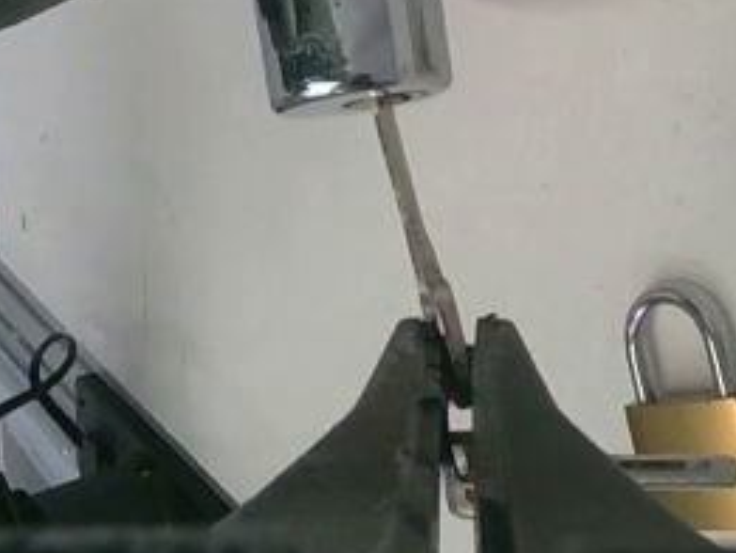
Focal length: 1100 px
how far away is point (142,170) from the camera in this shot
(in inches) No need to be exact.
Maybe 20 inches.
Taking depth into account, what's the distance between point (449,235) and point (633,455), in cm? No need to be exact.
They're about 9 centimeters apart.
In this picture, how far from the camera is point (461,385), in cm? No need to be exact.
Somewhere near 12 centimeters.
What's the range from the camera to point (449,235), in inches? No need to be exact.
It's about 13 inches away.
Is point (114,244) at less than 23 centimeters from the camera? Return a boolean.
false
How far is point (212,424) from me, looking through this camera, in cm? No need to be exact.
About 49 centimeters from the camera.
